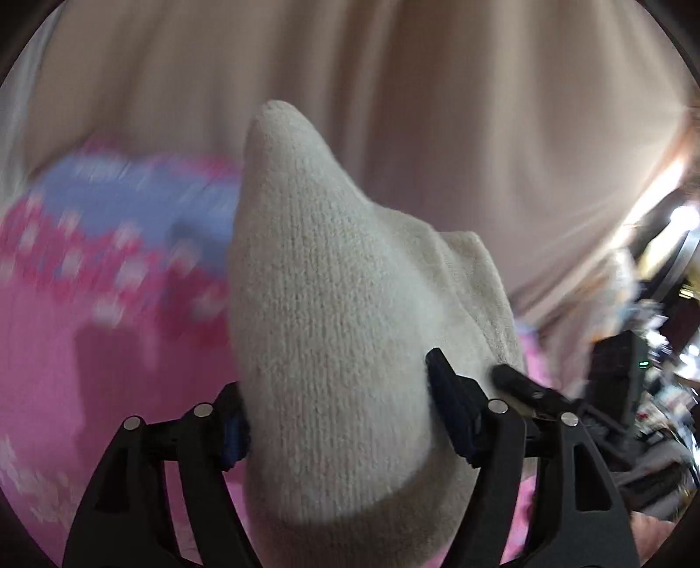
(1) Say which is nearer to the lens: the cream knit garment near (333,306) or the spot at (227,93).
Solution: cream knit garment near (333,306)
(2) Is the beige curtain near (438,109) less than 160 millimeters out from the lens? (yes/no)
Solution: no
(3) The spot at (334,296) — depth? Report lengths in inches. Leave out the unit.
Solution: 3.6
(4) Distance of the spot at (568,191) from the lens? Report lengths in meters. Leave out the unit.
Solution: 0.439
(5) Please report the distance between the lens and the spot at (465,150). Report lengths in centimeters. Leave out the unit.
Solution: 37.7
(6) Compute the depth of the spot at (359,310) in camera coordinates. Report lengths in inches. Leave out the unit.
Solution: 3.6
